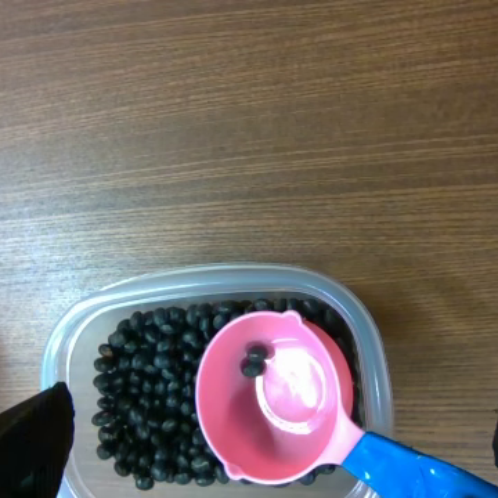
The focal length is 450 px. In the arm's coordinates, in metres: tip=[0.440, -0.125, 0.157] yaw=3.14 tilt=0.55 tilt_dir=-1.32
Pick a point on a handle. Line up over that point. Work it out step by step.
Handle: pixel (404, 475)
Going straight down, the gripper lands at: (327, 350)
Gap right in the image ≈ 0.030 m
Gap up in the image ≈ -0.043 m
Image right, in the arm's axes = (cos(yaw), sin(yaw)) = (cos(3.14), sin(3.14)) = (-1.000, 0.002)
Image up, in the arm's axes = (-sin(yaw), cos(yaw)) = (-0.002, -1.000)
Move = gap right · image right + gap up · image up = 0.030 · (-1.000, 0.002) + (-0.043) · (-0.002, -1.000) = (-0.030, 0.043) m
New position = tip + move = (0.440, -0.125) + (-0.030, 0.043) = (0.410, -0.082) m
Length of the move = √((-0.030)² + 0.043²) = 0.052 m
Lined up before moving (within 0.02 m)? 0.052 ≥ 0.02, so no
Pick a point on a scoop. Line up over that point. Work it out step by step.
Scoop: pixel (278, 428)
Going straight down, the gripper lands at: (327, 350)
Gap right in the image ≈ -0.025 m
Gap up in the image ≈ -0.039 m
Image right, in the arm's axes = (cos(yaw), sin(yaw)) = (cos(3.14), sin(3.14)) = (-1.000, 0.002)
Image up, in the arm's axes = (-sin(yaw), cos(yaw)) = (-0.002, -1.000)
Move = gap right · image right + gap up · image up = -0.025 · (-1.000, 0.002) + (-0.039) · (-0.002, -1.000) = (0.025, 0.039) m
New position = tip + move = (0.440, -0.125) + (0.025, 0.039) = (0.465, -0.086) m
Length of the move = √(0.025² + 0.039²) = 0.046 m
Lined up before moving (within 0.02 m)? 0.046 ≥ 0.02, so no
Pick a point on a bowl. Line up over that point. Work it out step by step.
Bowl: pixel (248, 281)
Going straight down, the gripper lands at: (327, 350)
Gap right in the image ≈ -0.034 m
Gap up in the image ≈ 0.030 m
Image right, in the arm's axes = (cos(yaw), sin(yaw)) = (cos(3.14), sin(3.14)) = (-1.000, 0.002)
Image up, in the arm's axes = (-sin(yaw), cos(yaw)) = (-0.002, -1.000)
Move = gap right · image right + gap up · image up = -0.034 · (-1.000, 0.002) + 0.030 · (-0.002, -1.000) = (0.034, -0.030) m
New position = tip + move = (0.440, -0.125) + (0.034, -0.030) = (0.474, -0.155) m
Length of the move = √(0.034² + (-0.030)²) = 0.045 m
Lined up before moving (within 0.02 m)? 0.045 ≥ 0.02, so no
